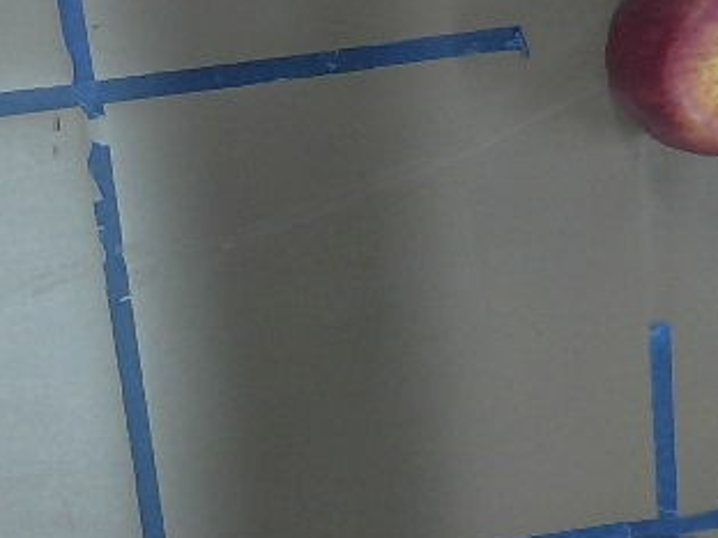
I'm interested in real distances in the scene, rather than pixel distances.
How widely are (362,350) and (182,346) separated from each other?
0.080 metres

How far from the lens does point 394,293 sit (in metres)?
0.480

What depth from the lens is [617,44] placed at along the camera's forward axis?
1.473 ft

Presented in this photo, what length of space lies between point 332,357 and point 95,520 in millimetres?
132

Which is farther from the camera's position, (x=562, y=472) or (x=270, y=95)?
(x=562, y=472)

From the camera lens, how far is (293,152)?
0.454 m

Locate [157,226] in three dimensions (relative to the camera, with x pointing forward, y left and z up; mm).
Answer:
(453, 86, 18)

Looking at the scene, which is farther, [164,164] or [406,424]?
[406,424]

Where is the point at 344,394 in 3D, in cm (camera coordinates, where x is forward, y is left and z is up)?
(49.0, 0.7, -5.6)

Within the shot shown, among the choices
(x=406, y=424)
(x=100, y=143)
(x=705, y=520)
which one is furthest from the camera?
(x=705, y=520)

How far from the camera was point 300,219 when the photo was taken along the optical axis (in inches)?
18.23

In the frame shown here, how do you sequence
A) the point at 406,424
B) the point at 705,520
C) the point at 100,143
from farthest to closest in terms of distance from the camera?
the point at 705,520
the point at 406,424
the point at 100,143

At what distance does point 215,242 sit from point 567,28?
6.91 inches

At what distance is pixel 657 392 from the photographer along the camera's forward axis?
515mm

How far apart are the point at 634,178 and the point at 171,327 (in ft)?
0.699

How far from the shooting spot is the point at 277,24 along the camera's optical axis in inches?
17.23

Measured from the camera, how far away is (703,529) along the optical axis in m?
0.540

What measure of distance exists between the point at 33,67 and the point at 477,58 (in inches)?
7.37

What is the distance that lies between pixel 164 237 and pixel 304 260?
62 millimetres

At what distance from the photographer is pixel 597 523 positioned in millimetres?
529

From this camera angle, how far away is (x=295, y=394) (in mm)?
486

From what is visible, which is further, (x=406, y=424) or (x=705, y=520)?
(x=705, y=520)

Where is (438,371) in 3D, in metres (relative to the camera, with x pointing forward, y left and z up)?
(0.494, -0.035, -0.046)
